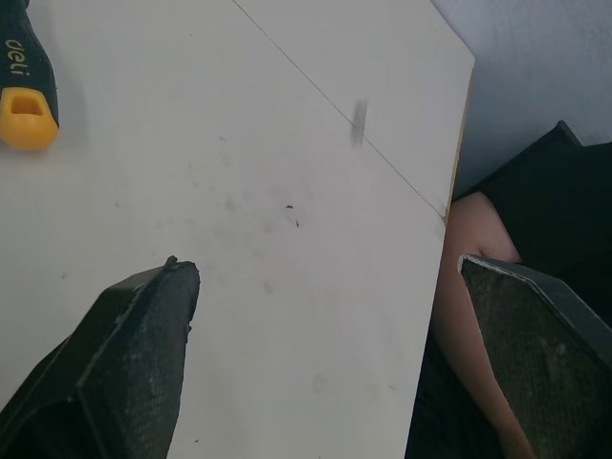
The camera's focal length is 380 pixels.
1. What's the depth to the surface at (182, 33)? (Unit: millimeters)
238 millimeters.
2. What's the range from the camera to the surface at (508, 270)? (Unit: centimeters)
8.2 centimeters.
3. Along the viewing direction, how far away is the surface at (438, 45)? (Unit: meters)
0.536 meters.
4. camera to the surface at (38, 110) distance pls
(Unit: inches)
5.9 inches.
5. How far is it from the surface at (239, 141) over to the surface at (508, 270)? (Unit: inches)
7.4 inches.
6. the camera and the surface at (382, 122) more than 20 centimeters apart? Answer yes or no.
Yes.
